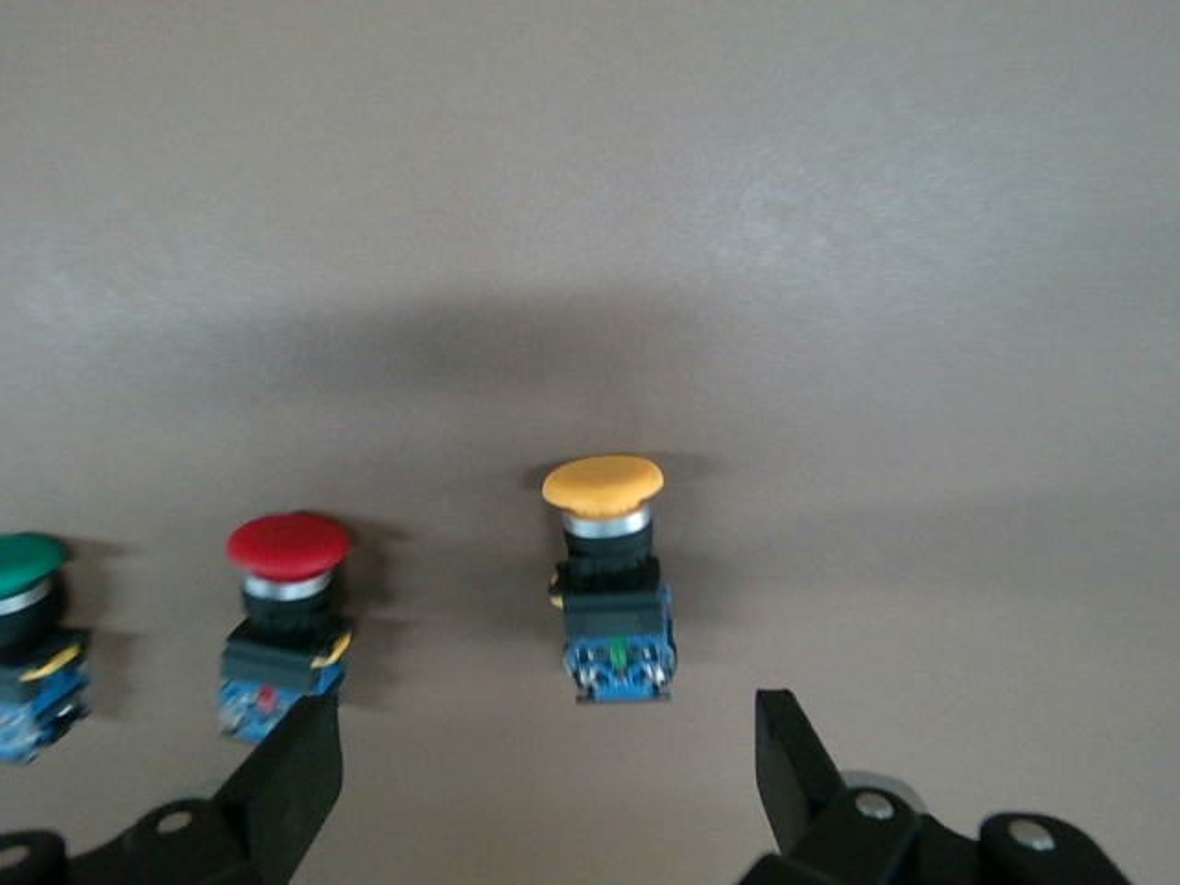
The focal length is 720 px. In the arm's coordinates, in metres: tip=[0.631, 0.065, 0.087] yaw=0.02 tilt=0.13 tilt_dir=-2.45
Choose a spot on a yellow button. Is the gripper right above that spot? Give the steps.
Yellow button: pixel (609, 574)
Spot straight below the gripper: (581, 587)
Gap right in the picture ≈ 0.010 m
Gap up in the picture ≈ 0.004 m
Picture right, in the arm's axes = (cos(yaw), sin(yaw)) = (cos(0.02), sin(0.02)) = (1.000, 0.020)
Picture up, in the arm's axes = (-sin(yaw), cos(yaw)) = (-0.020, 1.000)
Move = gap right * picture right + gap up * picture up = 0.010 * (1.000, 0.020) + 0.004 * (-0.020, 1.000) = (0.010, 0.004) m
Target = tip + move = (0.631, 0.065) + (0.010, 0.004) = (0.641, 0.069) m
Distance to move = sqrt(0.010^2 + 0.004^2) = 0.011 m
Lined up (within 0.02 m)? 0.011 < 0.02, so yes
